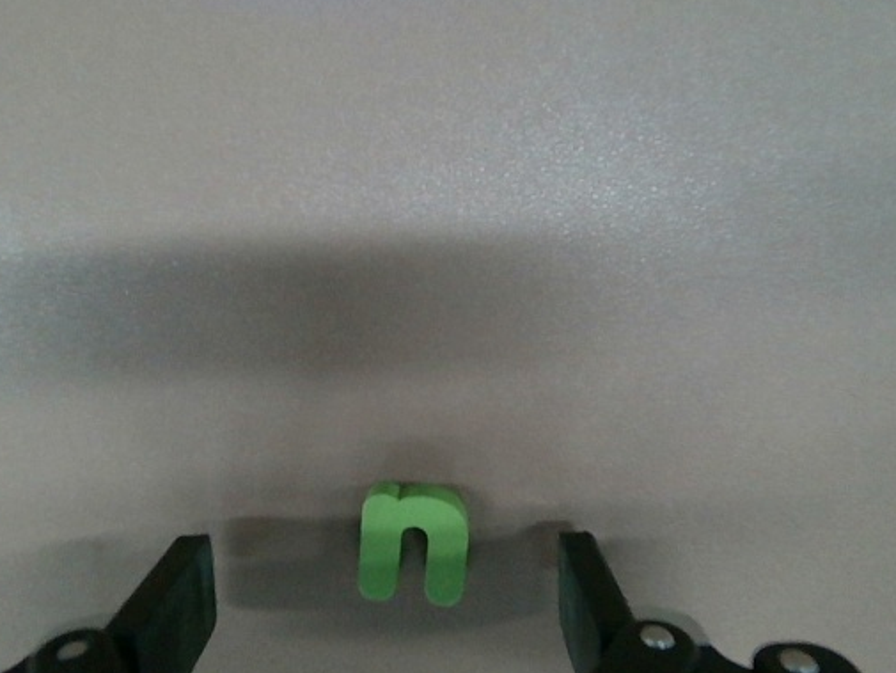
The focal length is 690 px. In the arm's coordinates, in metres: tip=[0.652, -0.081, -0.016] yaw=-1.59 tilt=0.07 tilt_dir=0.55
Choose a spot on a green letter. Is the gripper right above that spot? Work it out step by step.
Green letter: pixel (394, 508)
Spot straight below the gripper: (386, 552)
Gap right in the picture ≈ 0.004 m
Gap up in the picture ≈ 0.017 m
Picture right, in the arm's axes = (cos(yaw), sin(yaw)) = (cos(-1.59), sin(-1.59)) = (-0.019, -1.000)
Picture up, in the arm's axes = (-sin(yaw), cos(yaw)) = (1.000, -0.019)
Move = gap right × picture right + gap up × picture up = 0.004 × (-0.019, -1.000) + 0.017 × (1.000, -0.019) = (0.017, -0.004) m
New position = tip + move = (0.652, -0.081) + (0.017, -0.004) = (0.669, -0.085) m
Distance to move = √(0.017² + (-0.004)²) = 0.017 m
Lined up (within 0.02 m)? 0.017 < 0.02, so yes
